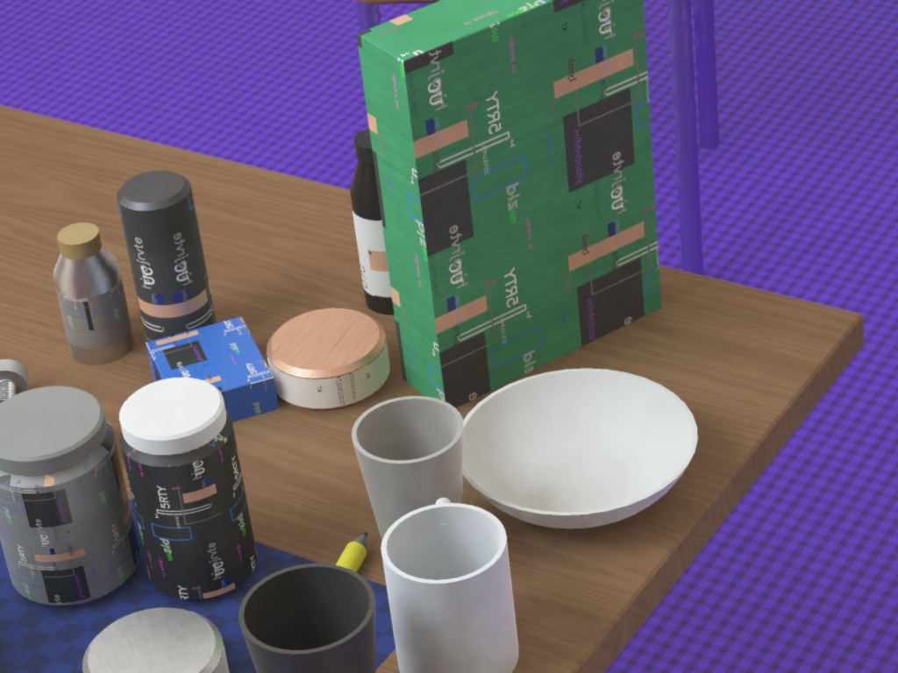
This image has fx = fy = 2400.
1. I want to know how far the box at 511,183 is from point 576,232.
About 0.08 m.
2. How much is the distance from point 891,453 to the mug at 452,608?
About 1.49 m.
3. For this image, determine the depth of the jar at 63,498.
About 1.48 m.
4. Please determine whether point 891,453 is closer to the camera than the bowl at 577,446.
No.
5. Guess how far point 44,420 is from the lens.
About 1.50 m.
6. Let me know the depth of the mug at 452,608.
About 1.39 m.
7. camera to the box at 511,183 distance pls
About 1.61 m.
